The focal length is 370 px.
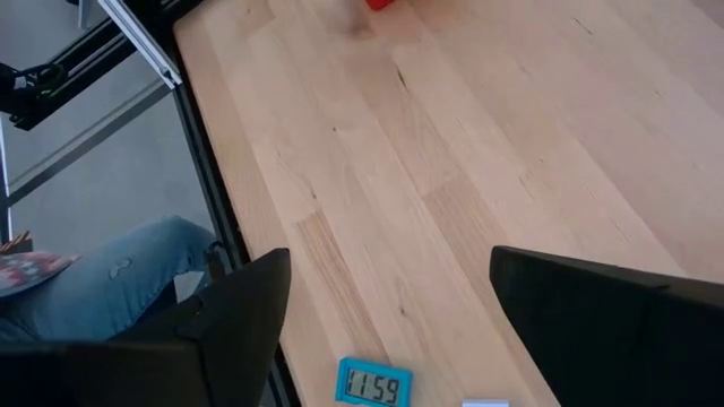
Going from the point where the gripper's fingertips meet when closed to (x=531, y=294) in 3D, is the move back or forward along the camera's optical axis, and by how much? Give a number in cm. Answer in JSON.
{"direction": "back", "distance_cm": 2.3}

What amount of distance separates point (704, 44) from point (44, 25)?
287.2cm

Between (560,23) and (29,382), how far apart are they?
0.42 meters

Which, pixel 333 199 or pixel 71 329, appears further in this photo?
pixel 71 329

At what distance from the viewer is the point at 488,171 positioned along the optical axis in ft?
1.09

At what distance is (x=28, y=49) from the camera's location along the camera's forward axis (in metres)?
2.07

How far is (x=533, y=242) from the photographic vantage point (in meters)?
0.31

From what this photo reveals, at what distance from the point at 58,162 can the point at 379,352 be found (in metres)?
2.12

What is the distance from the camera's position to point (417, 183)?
0.35 metres

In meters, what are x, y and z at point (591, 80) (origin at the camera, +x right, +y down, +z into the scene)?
(0.204, -0.108, 0.323)

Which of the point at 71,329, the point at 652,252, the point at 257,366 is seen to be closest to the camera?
the point at 257,366

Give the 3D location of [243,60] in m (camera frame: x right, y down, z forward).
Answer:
(-0.148, -0.179, 0.462)

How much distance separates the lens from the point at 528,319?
8.8 cm

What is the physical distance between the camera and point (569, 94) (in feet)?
1.07

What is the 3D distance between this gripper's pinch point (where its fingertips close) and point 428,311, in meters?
0.23

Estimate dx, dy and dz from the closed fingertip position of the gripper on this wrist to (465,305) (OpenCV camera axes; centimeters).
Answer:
(7.9, 7.0, 20.4)

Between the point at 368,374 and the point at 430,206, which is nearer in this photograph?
the point at 368,374

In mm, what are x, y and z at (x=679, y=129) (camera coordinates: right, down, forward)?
(256, -59, 293)

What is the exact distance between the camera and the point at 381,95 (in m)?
0.39

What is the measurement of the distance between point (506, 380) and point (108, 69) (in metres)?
0.65

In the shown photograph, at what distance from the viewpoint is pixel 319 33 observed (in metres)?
0.43

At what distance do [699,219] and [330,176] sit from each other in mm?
310

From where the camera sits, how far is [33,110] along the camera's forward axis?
0.54m

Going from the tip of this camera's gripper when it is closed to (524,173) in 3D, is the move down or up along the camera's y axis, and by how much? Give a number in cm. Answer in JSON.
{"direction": "up", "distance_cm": 4.4}

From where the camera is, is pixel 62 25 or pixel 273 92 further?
pixel 62 25

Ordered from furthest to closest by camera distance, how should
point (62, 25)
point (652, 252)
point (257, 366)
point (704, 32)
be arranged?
point (62, 25)
point (704, 32)
point (652, 252)
point (257, 366)
